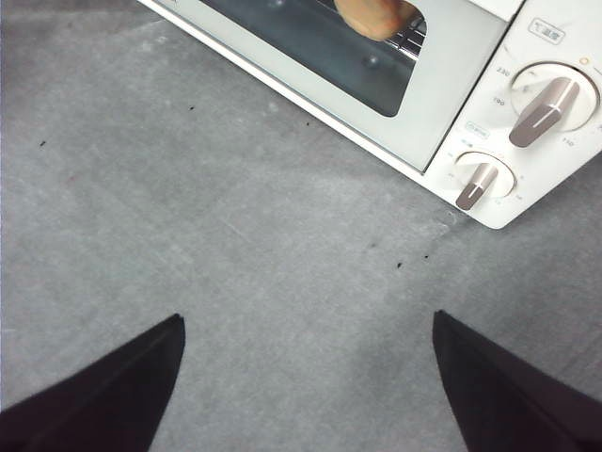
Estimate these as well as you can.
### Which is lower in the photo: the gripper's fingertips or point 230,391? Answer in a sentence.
In the photo, point 230,391 appears lower than the gripper's fingertips.

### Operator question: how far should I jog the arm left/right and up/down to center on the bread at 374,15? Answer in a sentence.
I'd say 3.9 centimetres to the right and 9.6 centimetres up.

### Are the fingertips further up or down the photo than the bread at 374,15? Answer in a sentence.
In the photo, the fingertips appear further down.

